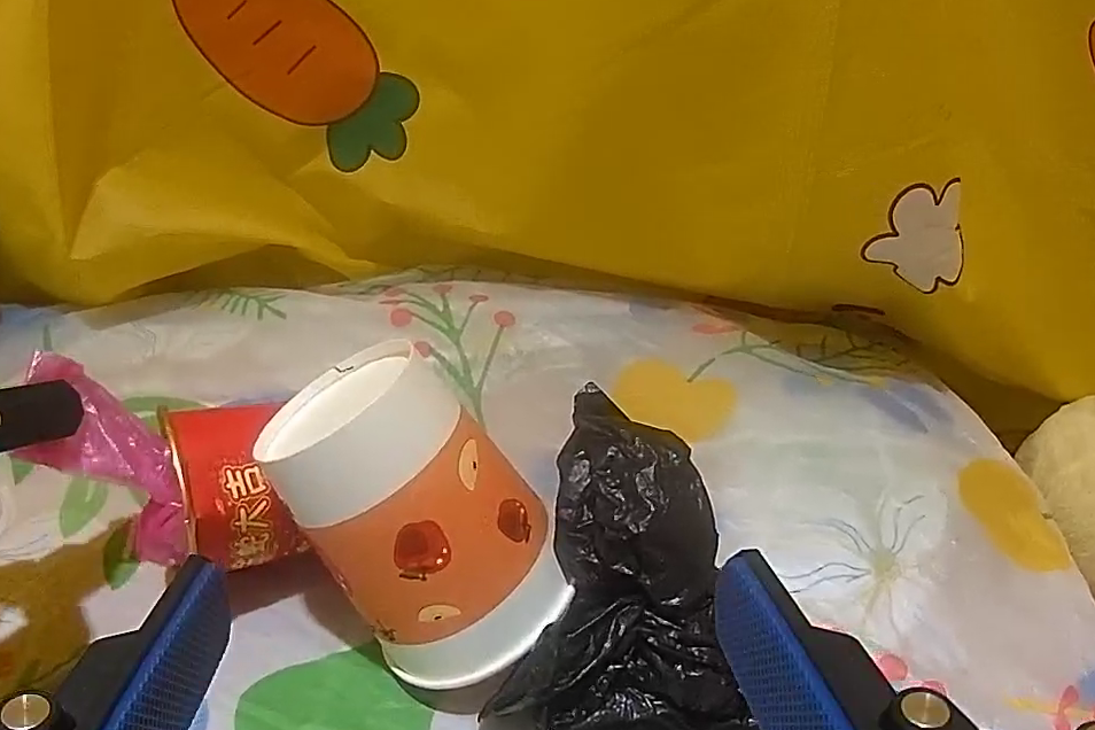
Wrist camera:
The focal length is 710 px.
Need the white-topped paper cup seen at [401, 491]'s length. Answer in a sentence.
Judging from the image, the white-topped paper cup seen at [401, 491] is about 9.4 centimeters long.

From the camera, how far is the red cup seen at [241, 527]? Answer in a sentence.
The distance from the camera to the red cup seen at [241, 527] is 20.3 centimeters.

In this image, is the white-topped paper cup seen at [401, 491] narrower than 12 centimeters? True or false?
True

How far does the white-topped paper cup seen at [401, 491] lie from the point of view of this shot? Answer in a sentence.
The picture puts the white-topped paper cup seen at [401, 491] at a depth of 17.0 centimeters.

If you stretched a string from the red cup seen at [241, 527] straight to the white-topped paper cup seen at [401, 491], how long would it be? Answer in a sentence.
Measured point to point, the red cup seen at [241, 527] and the white-topped paper cup seen at [401, 491] are 6.4 centimeters apart.

